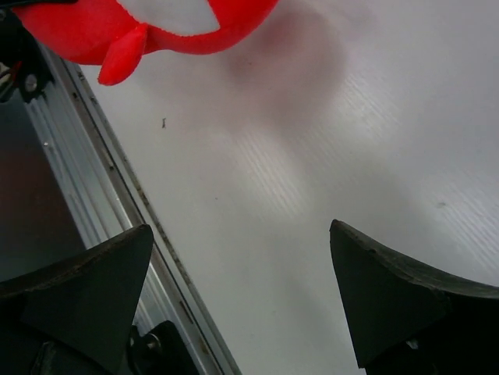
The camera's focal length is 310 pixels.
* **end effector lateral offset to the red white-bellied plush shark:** left 9 cm
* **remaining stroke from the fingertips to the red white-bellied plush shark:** 13 cm
